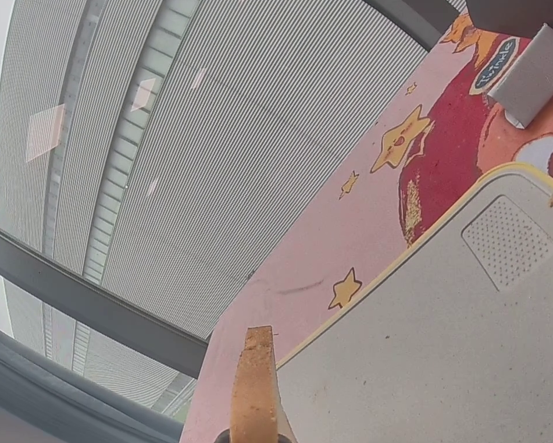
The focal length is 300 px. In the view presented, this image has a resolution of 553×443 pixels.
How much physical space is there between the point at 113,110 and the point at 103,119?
0.049 meters

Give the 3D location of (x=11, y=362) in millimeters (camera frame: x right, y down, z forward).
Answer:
(-1555, 763, 1265)

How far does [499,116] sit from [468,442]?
19.7 cm

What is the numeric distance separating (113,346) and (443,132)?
169.9 cm

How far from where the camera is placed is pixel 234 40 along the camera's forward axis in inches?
29.61

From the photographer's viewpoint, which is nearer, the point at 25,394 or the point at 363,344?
the point at 363,344

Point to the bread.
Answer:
(255, 398)

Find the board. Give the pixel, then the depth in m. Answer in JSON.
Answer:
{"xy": [514, 389], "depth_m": 0.082}

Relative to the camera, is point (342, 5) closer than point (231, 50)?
Yes

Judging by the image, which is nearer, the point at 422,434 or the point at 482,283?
the point at 422,434

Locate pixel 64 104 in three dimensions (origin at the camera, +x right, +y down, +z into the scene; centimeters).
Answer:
(-68.5, -41.5, 86.1)

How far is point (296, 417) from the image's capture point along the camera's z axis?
0.611 ft

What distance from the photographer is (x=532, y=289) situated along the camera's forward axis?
99 millimetres

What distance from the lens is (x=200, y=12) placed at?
720mm

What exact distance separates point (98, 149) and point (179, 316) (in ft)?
2.556

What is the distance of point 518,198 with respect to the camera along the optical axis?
13.1cm

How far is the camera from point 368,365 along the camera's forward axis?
0.160 m

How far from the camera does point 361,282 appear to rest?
0.749 feet

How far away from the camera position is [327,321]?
234mm
